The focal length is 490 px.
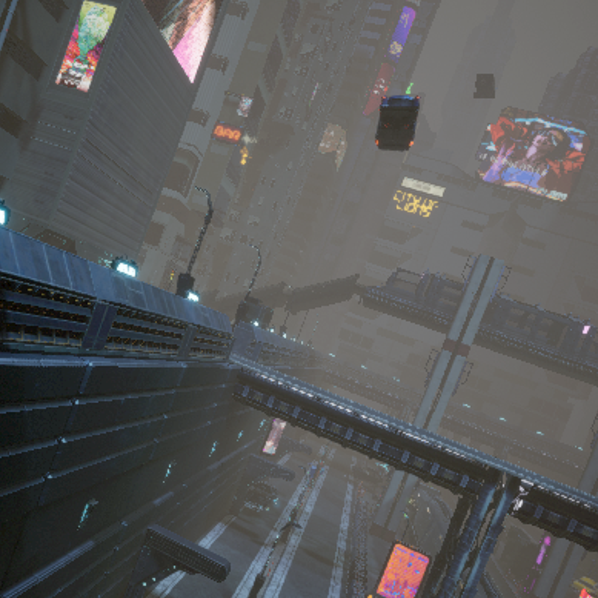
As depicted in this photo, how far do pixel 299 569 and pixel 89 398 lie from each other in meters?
25.8

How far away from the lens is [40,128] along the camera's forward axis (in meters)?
24.6

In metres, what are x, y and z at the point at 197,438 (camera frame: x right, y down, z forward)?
(-4.57, 6.28, 20.97)

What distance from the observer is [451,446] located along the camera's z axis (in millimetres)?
22464

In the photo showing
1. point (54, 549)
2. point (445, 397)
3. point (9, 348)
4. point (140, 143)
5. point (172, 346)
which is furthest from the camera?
point (445, 397)

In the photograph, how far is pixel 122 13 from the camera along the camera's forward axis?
2461cm

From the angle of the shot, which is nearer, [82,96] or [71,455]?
[71,455]

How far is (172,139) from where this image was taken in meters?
32.9

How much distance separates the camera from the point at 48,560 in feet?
39.1

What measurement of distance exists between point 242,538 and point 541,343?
31.1 metres

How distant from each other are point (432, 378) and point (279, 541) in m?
20.2

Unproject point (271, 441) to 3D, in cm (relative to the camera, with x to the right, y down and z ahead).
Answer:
(-273, 1350, 4471)

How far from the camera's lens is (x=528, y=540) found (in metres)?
50.5

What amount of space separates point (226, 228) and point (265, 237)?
20.1 ft

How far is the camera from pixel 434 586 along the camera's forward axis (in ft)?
78.1

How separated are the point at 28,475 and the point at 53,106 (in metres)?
21.2

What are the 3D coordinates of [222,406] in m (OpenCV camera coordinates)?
(-3.81, 5.30, 23.19)

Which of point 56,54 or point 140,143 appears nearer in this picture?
point 56,54

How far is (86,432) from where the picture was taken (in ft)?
38.0

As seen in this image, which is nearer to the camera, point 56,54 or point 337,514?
point 56,54

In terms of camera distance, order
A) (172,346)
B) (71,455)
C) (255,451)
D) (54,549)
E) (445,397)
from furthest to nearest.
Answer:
(445,397) > (255,451) > (172,346) > (54,549) > (71,455)

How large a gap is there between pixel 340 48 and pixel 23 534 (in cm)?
7854

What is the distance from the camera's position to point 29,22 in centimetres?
2313
